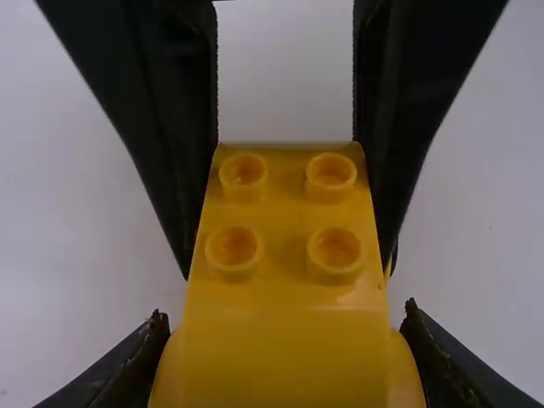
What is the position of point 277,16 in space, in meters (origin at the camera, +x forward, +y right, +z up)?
(0.231, 0.004, 0.121)

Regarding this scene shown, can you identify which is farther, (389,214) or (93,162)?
(93,162)

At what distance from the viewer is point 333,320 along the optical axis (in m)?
0.057

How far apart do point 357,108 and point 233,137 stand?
7.8cm

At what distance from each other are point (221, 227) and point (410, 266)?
8.0cm

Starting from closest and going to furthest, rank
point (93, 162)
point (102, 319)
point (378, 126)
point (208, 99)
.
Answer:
1. point (378, 126)
2. point (208, 99)
3. point (102, 319)
4. point (93, 162)

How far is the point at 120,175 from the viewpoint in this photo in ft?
0.501

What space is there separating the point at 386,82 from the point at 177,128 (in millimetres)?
39

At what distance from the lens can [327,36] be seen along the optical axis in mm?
213

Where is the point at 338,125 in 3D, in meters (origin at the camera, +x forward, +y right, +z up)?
(0.165, 0.030, 0.036)

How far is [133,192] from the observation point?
147 millimetres

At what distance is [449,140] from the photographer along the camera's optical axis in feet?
0.512

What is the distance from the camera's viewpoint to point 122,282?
0.123 m

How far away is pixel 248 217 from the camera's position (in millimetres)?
67

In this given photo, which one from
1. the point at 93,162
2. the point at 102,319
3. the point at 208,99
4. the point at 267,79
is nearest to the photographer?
the point at 208,99

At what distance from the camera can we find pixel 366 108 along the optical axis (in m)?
0.091

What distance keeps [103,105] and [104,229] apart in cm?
8.4

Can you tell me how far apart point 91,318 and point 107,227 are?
0.117 feet

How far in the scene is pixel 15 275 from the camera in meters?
0.126

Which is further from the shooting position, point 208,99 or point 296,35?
point 296,35

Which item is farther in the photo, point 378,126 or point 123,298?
point 123,298

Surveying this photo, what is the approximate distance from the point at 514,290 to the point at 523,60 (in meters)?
0.141

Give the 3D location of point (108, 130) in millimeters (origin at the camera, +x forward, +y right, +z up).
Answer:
(171, -78, 35)
